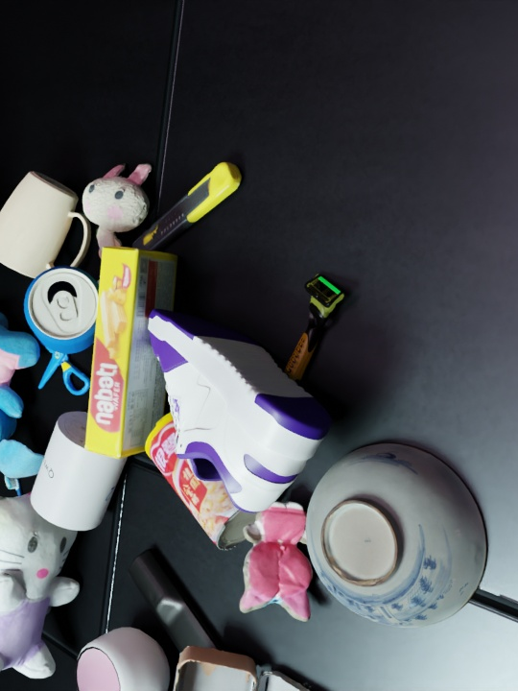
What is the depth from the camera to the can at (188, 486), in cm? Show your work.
Opposite edges: (151, 431), (244, 540)
Real size across the view ≈ 13.3 cm
Apparent size = √((244 − 151)² + (540 − 431)²) = 143 px
Focal length ≈ 880 px
Depth = focal length × real size ÷ apparent size = 880 × 13.3 ÷ 143 = 81.8 cm
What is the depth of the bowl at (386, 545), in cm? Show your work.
Opposite edges: (396, 442), (396, 626)
Real size across the view ≈ 14.3 cm
Apparent size = 626 − 442 = 184 px
Depth = focal length × real size ÷ apparent size = 880 × 14.3 ÷ 184 = 68.4 cm
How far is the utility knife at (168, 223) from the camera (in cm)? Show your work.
Opposite edges: (97, 182), (239, 170)
Real size across the view ≈ 14.6 cm
Apparent size = √((239 − 97)² + (182 − 170)²) = 143 px
Depth = focal length × real size ÷ apparent size = 880 × 14.6 ÷ 143 = 89.8 cm
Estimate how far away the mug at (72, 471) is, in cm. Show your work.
Opposite edges: (86, 413), (46, 520)
Real size across the view ≈ 12.5 cm
Apparent size = √((86 − 46)² + (520 − 413)²) = 114 px
Depth = focal length × real size ÷ apparent size = 880 × 12.5 ÷ 114 = 96.5 cm
